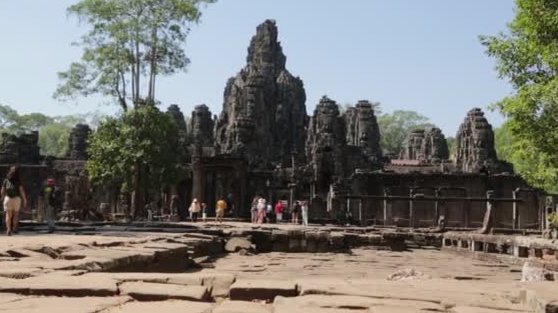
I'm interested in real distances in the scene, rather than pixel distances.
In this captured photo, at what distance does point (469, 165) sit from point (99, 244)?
39.1m

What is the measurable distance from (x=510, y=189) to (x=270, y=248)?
24.7 m

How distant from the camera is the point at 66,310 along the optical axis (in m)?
3.27

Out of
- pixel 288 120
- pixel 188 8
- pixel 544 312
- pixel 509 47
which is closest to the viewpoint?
pixel 544 312

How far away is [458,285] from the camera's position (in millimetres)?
4996

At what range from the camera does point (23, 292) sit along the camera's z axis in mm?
3950

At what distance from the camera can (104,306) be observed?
3491 mm

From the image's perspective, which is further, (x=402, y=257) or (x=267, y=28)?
(x=267, y=28)

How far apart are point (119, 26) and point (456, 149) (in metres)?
30.2

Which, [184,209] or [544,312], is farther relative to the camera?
[184,209]

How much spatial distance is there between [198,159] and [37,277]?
23.6 metres

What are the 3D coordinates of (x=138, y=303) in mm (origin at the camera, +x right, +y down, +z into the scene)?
(-892, 936, 3639)

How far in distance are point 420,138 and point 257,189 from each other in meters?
28.3

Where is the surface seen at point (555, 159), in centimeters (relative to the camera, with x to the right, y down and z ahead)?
(638, 7, 1321)

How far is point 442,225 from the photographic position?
2135 cm

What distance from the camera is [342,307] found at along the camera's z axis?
11.9ft

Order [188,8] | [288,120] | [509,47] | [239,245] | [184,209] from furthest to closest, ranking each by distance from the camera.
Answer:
[288,120], [184,209], [188,8], [509,47], [239,245]

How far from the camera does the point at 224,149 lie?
1729 inches

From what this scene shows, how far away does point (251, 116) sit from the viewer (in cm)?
4760

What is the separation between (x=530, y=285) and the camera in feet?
14.8

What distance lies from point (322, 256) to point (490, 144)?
107ft

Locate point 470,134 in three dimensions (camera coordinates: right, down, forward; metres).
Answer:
(14.97, -1.72, 44.80)
